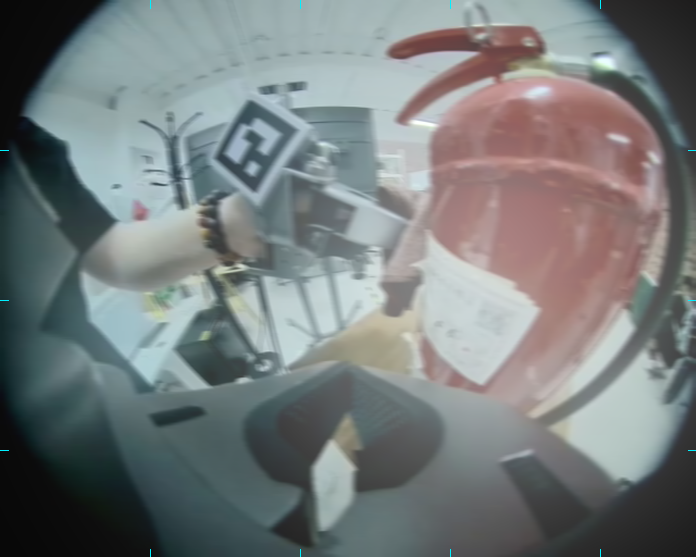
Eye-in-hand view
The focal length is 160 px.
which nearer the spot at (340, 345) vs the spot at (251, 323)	The spot at (340, 345).
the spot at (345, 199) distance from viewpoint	4.9 inches.
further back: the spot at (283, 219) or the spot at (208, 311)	The spot at (208, 311).
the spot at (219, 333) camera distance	35.7 inches.
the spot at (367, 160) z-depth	36.9 inches.
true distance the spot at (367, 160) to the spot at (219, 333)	59.4 inches.
